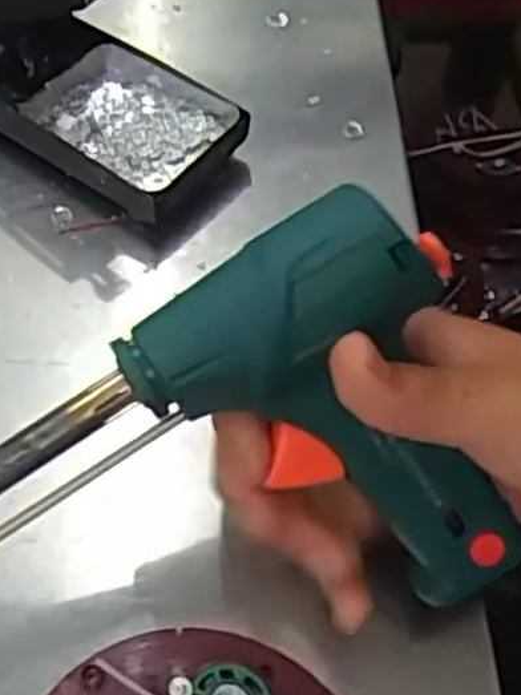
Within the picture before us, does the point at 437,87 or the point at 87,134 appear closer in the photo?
the point at 87,134

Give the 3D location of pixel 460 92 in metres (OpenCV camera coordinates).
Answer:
(0.350, -0.459, 1.652)

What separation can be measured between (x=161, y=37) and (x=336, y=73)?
3.96 inches

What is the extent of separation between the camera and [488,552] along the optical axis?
0.304m

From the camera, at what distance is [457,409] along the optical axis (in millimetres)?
258

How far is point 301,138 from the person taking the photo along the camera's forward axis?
0.462m

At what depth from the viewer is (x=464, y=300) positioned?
835 mm

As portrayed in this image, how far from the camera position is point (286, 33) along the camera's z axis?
0.507 metres

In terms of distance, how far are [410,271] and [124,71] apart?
0.267 meters

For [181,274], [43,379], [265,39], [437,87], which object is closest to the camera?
[43,379]

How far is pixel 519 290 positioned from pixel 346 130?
42.0 centimetres

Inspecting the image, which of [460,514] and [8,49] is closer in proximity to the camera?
[460,514]

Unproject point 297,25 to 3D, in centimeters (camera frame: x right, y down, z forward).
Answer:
(1.9, -18.3, 51.0)

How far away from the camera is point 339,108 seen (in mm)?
472

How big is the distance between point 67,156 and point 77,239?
40 millimetres

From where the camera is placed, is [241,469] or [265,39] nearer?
[241,469]

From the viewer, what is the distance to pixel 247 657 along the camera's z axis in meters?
0.309

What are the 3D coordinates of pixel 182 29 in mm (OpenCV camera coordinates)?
(-45, -182, 504)

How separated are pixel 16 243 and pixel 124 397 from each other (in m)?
0.186

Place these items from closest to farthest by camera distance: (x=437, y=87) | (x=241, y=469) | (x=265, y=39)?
(x=241, y=469) → (x=265, y=39) → (x=437, y=87)

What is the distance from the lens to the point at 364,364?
24.3 centimetres

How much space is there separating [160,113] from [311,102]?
84 millimetres

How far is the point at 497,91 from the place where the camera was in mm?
1637
